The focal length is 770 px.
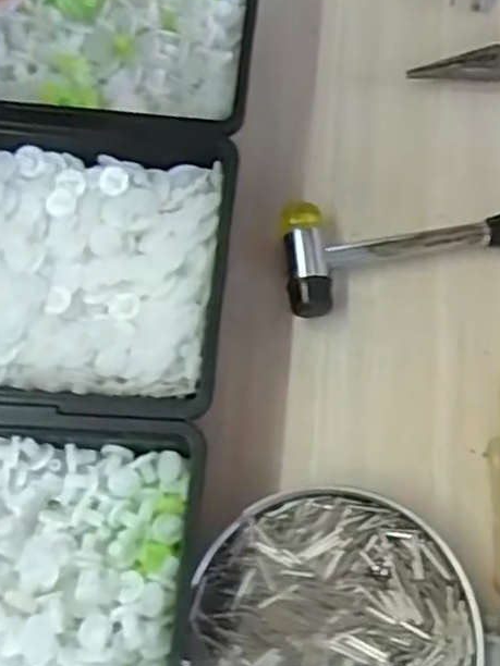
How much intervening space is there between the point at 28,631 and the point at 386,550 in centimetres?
15.5

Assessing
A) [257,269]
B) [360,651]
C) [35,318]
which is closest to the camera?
[360,651]

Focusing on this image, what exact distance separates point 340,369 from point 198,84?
0.169 metres

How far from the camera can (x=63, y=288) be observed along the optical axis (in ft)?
1.294

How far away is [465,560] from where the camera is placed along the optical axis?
362 mm

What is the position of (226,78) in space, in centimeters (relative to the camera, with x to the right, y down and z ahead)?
(-1.2, -13.3, 40.3)

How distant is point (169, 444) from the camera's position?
0.363 m

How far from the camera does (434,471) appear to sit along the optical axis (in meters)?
0.379

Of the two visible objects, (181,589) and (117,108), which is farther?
(117,108)

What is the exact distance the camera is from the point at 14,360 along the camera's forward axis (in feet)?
1.257

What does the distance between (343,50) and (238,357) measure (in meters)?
0.199

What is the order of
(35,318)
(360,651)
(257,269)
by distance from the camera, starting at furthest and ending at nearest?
(257,269) > (35,318) > (360,651)

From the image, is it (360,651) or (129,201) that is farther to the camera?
(129,201)

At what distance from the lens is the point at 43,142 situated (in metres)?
0.403

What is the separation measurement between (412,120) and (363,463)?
0.665 ft

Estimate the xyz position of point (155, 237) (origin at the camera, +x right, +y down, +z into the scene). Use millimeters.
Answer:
(-46, -48, 394)

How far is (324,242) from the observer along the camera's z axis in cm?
40.5

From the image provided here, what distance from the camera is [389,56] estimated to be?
441 millimetres

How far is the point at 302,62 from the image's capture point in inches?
18.81

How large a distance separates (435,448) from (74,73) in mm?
273

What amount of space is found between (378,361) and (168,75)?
0.622ft

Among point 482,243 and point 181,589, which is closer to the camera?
point 181,589

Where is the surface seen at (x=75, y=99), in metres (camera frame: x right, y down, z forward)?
(-0.090, -0.123, 0.415)
